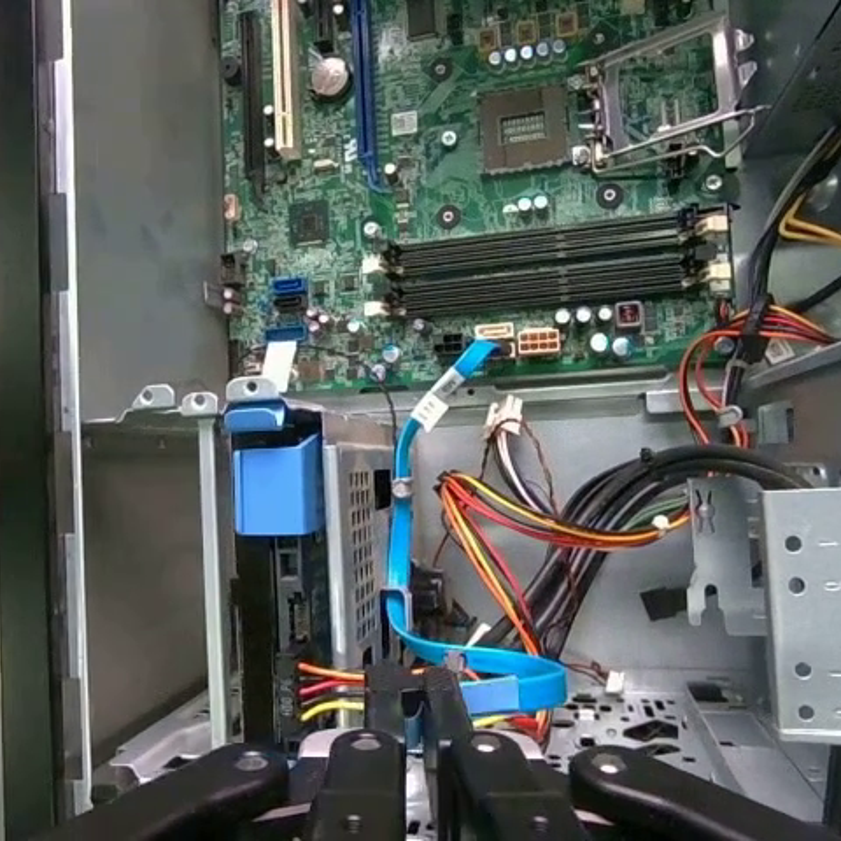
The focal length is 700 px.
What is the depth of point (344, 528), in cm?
21.9
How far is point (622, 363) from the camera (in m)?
0.314
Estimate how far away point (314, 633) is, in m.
0.211
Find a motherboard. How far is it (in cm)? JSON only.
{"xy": [424, 205], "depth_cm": 34.0}
